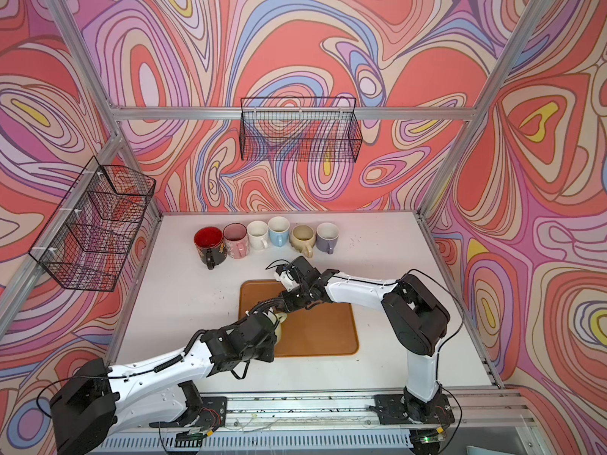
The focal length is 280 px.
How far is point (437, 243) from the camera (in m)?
1.178
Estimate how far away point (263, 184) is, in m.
1.165
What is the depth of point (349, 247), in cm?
111.7
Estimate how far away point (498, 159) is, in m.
0.839
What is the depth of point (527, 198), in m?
0.739
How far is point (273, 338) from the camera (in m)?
0.722
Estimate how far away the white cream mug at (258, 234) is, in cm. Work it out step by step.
True span ≈ 10.9 cm
Edge pixels: (258, 219), (258, 248)
Span in the image = 248 − 219 = 29 px
Distance from the camera = focal length × true span / span in the image = 280 × 10.9 / 29 = 105.2 cm
